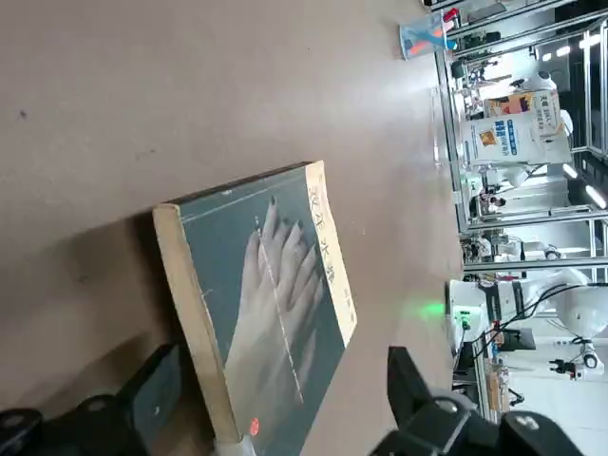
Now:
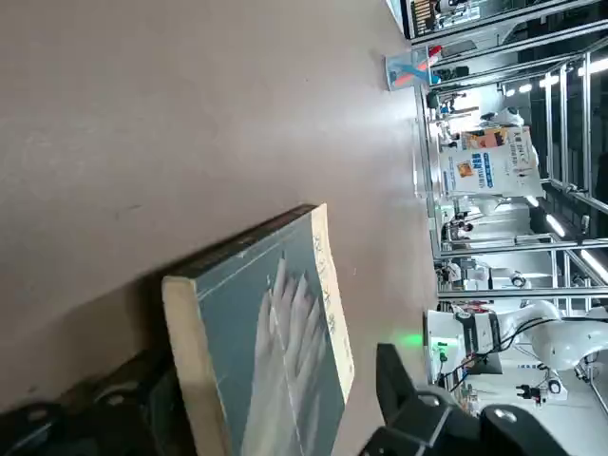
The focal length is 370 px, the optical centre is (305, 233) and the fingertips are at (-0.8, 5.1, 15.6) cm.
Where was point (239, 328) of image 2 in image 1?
[228, 254]
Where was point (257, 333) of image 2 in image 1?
[244, 264]
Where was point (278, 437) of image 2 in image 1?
[269, 357]
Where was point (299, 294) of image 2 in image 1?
[292, 240]
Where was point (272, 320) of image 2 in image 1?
[261, 256]
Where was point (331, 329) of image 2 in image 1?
[329, 277]
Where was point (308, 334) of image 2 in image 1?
[302, 276]
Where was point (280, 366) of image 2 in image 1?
[271, 297]
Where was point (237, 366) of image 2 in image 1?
[223, 285]
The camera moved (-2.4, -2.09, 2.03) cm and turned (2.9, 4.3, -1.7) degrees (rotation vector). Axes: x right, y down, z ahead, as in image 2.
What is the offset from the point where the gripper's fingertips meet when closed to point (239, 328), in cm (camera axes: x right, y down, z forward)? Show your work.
Same point in image 1: (228, 254)
Lens distortion: small
With the camera's turn undone = (228, 254) rotated by (-2.9, -4.3, 1.7) degrees = (197, 271)
Disparity in y = 271 - 328 = -57 px
Pixels from centre = 271 - 233 = 38 px
Depth = (focal length * move down - pixels from centre * move ahead) / disparity = (370 * (-2.09) - 38 * 2.03) / (-57) = (-773.3 - 77.14) / (-57) = -850.44 / (-57) = 14.9 cm
Right of the camera = (x - centre x) * depth / focal length = (239 - 305) * 14.9 / 370 = -2.7 cm
Down from the camera = (y - centre y) * depth / focal length = (328 - 233) * 14.9 / 370 = 3.8 cm
From the fingertips = (right, down, depth) - fingertips = (-2.7, 3.8, 14.9) - (-0.8, 5.1, 15.6) = (-1.9, -1.3, -0.7) cm
Between the fingers? maybe
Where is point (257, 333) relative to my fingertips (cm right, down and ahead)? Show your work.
Same point in image 1: (244, 264)
Lens distortion: small
With the camera's turn undone = (244, 264) rotated by (-2.9, -4.3, 1.7) degrees = (213, 281)
Disparity in y = 281 - 333 = -52 px
Pixels from centre = 281 - 233 = 48 px
Depth = (focal length * move down - pixels from centre * move ahead) / disparity = (370 * (-2.09) - 48 * 2.03) / (-52) = (-773.3 - 97.44) / (-52) = -870.74 / (-52) = 16.7 cm
Right of the camera = (x - centre x) * depth / focal length = (257 - 305) * 16.7 / 370 = -2.2 cm
Down from the camera = (y - centre y) * depth / focal length = (333 - 233) * 16.7 / 370 = 4.5 cm
From the fingertips = (right, down, depth) - fingertips = (-2.2, 4.5, 16.7) - (-0.8, 5.1, 15.6) = (-1.4, -0.6, 1.1) cm
Between the fingers? maybe
